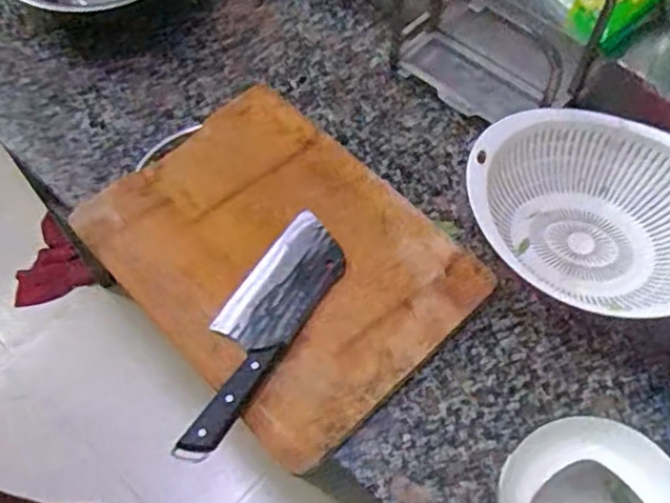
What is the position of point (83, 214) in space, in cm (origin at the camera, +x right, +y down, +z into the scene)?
(-28.7, -4.3, 76.6)

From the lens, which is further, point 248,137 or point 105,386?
point 105,386

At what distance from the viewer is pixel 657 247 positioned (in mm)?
709

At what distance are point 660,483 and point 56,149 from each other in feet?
2.46

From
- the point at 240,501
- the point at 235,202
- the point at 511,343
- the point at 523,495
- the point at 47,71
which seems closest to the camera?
the point at 523,495

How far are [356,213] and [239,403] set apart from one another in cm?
25.5

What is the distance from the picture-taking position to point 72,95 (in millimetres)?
863

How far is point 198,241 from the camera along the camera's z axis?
75.7 centimetres

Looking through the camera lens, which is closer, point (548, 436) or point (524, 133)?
point (548, 436)

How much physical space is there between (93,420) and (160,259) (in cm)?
79.9

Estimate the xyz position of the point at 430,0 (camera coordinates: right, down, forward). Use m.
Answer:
(0.120, -0.314, 0.839)

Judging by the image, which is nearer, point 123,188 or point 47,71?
point 123,188

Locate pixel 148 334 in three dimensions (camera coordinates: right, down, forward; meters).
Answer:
(-0.408, 0.181, 1.469)

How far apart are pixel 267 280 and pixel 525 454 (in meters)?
0.31

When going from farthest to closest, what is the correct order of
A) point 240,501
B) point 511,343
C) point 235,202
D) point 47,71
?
point 240,501 → point 47,71 → point 235,202 → point 511,343

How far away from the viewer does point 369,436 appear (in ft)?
2.17

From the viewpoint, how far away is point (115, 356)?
144.7 cm

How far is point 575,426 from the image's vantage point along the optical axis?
2.077ft

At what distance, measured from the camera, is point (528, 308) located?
720 mm

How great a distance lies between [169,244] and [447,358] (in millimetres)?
329

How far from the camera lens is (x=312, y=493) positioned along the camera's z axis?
131.7cm

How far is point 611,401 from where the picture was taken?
0.68m

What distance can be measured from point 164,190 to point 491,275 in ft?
1.25
